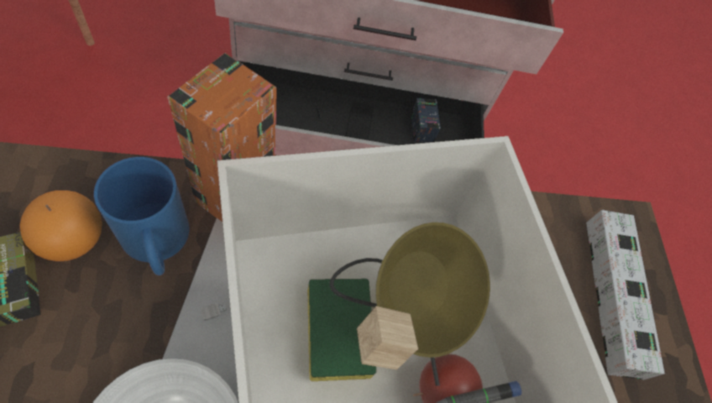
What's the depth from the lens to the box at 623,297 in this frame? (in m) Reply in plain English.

Depth: 0.618 metres.

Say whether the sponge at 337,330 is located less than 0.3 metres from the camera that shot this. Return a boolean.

False

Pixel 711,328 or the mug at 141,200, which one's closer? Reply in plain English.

The mug at 141,200 is closest.

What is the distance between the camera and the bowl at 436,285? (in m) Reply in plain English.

It's roughly 0.535 metres from the lens.

